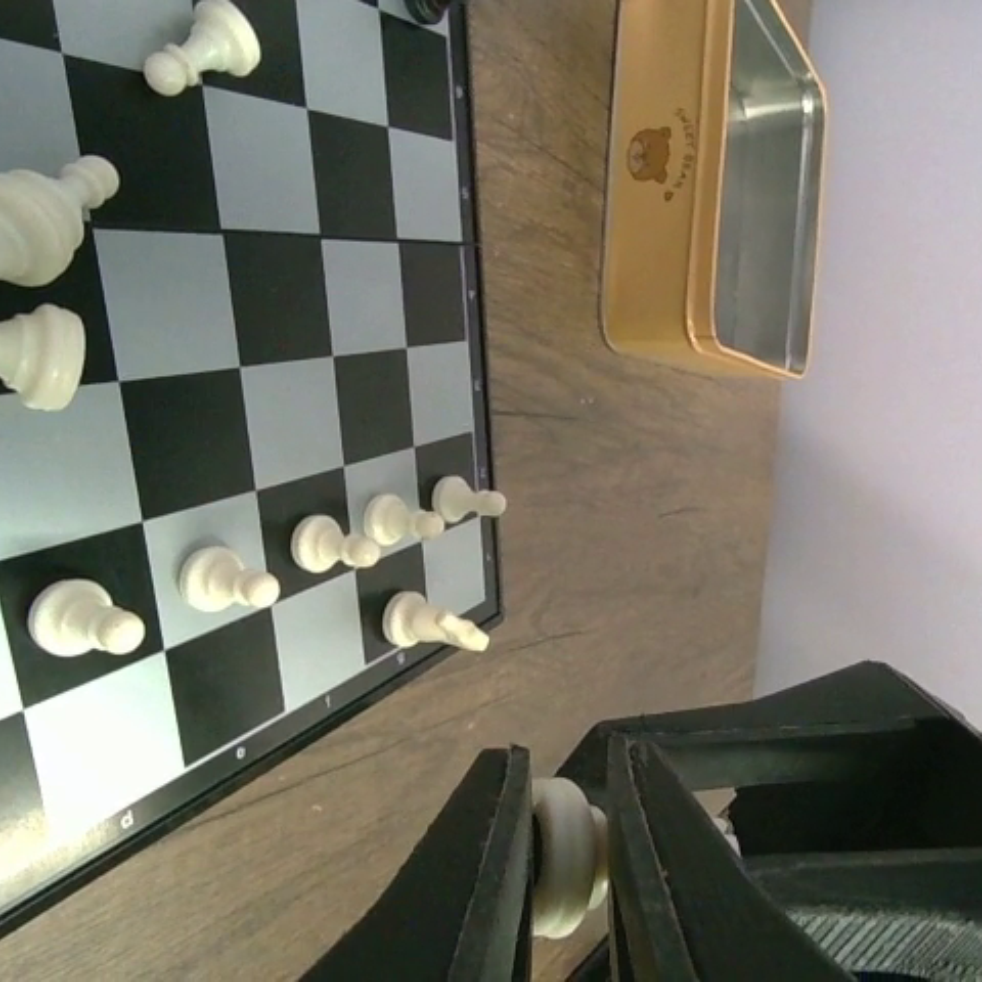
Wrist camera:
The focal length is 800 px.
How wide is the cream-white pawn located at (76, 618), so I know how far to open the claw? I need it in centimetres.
1.4 centimetres
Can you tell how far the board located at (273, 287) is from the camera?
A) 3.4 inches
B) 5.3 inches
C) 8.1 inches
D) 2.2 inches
C
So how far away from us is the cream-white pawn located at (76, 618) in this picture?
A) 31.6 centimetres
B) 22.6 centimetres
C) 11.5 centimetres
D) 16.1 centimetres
D
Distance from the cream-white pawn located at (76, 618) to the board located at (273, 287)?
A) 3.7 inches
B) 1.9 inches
A
